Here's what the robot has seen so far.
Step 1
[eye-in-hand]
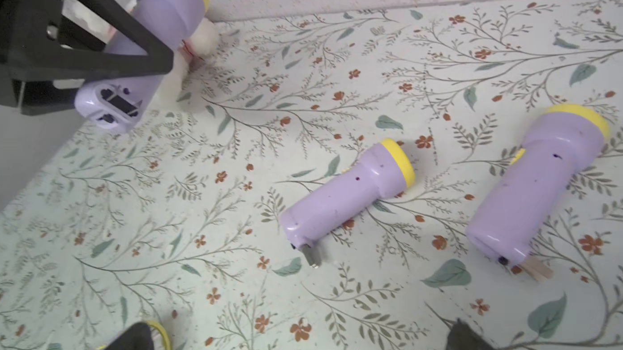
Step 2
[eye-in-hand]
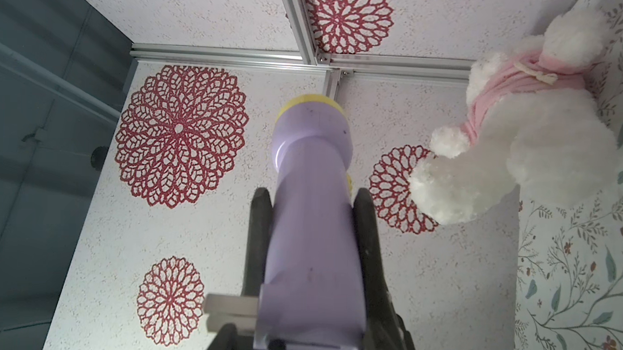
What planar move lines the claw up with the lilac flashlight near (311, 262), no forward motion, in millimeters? 3 millimetres right, then 23 millimetres up
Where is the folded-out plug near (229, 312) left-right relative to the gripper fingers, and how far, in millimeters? 23 millimetres left
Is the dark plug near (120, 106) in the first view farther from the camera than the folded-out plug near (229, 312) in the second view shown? yep
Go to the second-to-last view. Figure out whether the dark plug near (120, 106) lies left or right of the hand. left
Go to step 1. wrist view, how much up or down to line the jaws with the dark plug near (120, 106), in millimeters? 40 millimetres up
